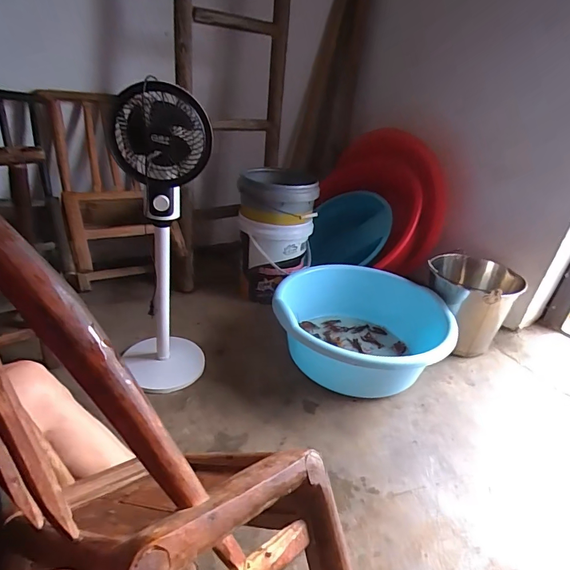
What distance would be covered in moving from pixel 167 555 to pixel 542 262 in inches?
61.31

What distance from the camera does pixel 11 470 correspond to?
1.411 ft

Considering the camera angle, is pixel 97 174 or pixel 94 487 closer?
pixel 94 487

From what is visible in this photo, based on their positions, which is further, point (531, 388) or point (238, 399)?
point (531, 388)

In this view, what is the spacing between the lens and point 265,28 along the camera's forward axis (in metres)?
1.229

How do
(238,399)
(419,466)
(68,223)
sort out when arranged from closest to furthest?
1. (419,466)
2. (238,399)
3. (68,223)

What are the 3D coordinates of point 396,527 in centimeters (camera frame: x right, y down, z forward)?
(24.5, 53.2, 86.7)

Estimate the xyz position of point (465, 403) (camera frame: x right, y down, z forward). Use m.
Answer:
(0.562, 0.368, 1.234)

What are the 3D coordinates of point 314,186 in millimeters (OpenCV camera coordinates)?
(101, -337, 1353)

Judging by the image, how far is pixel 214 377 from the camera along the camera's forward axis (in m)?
1.186

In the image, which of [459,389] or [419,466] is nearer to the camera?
[419,466]

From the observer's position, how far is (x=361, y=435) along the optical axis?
3.509ft

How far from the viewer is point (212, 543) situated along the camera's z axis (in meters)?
0.359

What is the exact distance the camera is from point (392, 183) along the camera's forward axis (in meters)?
1.735

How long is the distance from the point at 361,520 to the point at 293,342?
1.509 ft

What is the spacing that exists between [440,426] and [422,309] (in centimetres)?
41.4

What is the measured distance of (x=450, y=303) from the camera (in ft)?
4.484

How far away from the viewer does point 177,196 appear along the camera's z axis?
0.905 meters

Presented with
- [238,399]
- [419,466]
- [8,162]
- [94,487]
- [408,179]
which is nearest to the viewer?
[94,487]

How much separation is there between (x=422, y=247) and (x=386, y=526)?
111.1cm

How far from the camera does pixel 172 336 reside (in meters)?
1.268

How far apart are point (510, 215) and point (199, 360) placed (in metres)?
1.253

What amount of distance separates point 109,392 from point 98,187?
3.872ft
